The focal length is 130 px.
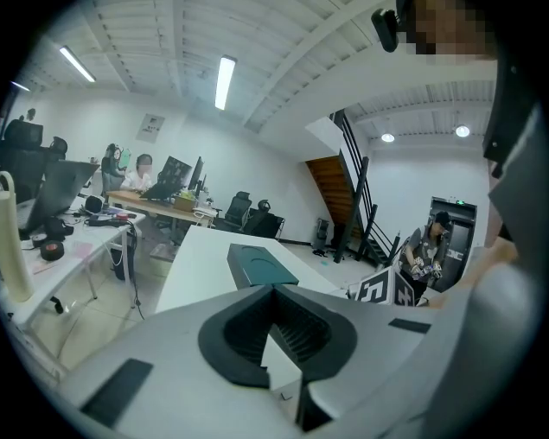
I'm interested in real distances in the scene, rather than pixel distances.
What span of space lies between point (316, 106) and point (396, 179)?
6.11 m

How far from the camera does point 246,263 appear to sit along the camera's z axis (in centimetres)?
40.9

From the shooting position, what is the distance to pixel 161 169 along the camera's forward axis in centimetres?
256.6

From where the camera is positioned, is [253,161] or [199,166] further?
[253,161]

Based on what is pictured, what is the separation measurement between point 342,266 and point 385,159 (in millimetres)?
6177

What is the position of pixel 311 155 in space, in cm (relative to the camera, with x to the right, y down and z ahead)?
(110.6, -193.3, 358.8)

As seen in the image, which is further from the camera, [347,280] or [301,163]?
[301,163]

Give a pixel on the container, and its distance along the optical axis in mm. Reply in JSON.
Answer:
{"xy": [260, 264], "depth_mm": 423}

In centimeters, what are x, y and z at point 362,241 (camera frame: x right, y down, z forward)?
(400.0, 101.1, 521.6)

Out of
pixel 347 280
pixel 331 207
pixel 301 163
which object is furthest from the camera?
pixel 331 207

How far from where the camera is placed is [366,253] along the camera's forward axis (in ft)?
18.70

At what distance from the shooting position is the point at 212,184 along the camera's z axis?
338.0cm

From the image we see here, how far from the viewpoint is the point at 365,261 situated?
5.44m

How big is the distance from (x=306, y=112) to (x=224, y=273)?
9.311 feet

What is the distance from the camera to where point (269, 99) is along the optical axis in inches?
90.47

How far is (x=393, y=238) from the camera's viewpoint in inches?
184.24

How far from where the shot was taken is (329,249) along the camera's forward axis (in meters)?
5.84

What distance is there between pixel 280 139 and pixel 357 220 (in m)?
4.25
